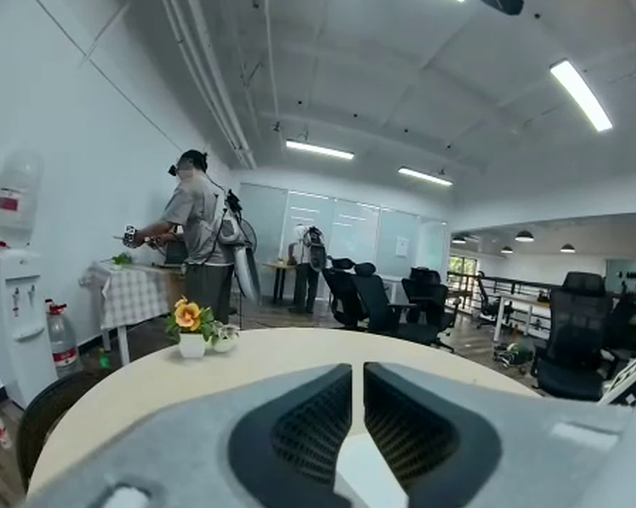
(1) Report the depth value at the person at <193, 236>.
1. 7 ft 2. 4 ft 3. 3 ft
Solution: 2
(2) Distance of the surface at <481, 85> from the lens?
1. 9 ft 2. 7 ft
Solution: 2
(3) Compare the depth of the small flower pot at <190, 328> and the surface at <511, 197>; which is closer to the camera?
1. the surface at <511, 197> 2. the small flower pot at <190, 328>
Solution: 2
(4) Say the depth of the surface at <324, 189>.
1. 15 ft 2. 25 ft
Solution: 1
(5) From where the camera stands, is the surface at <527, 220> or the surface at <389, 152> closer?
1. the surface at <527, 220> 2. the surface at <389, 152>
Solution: 1
